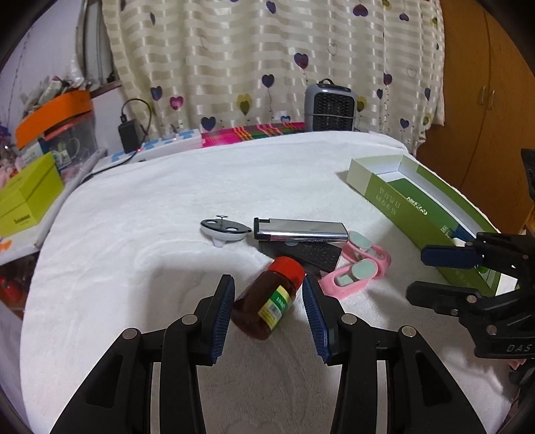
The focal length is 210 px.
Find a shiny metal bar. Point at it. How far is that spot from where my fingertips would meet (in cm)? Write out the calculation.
Where the fingertips would meet: pixel (266, 279), depth: about 13.1 cm
Shiny metal bar: pixel (299, 229), depth: about 15.9 cm
Forward = object depth - fingertip depth = 15.9 - 13.1 = 2.8 cm
Right of the fingertips: about 2.6 cm
Down from the fingertips: about -3.2 cm
Distance = sqrt(forward^2 + right^2 + down^2) = sqrt(2.8^2 + 2.6^2 + (-3.2)^2) = 5.0 cm
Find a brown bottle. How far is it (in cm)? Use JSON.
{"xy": [268, 302], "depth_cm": 11.4}
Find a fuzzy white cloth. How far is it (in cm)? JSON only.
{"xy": [134, 254], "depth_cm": 17.0}
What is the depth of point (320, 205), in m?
0.231
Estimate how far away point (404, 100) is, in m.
0.661
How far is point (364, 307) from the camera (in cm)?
14.0
